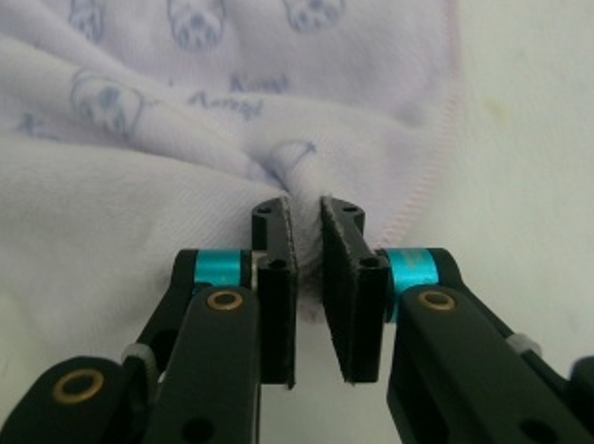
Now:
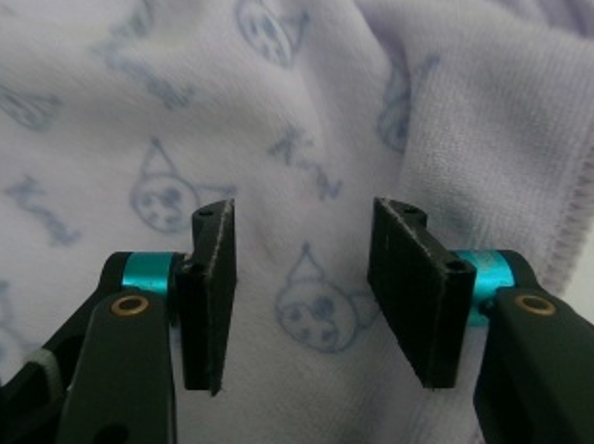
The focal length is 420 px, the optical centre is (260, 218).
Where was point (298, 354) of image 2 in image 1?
hidden
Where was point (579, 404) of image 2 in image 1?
on the gripper
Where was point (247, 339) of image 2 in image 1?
hidden
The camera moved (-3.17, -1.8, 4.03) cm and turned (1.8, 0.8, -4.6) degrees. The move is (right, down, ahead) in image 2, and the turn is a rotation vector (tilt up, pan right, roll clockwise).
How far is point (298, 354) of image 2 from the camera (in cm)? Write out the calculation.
Match in image 1: hidden, so can't triangulate
Depth: about 12.9 cm
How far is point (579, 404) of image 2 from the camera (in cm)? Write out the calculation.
Match in image 1: it moves with the camera, so can't triangulate
Depth: about 5.2 cm
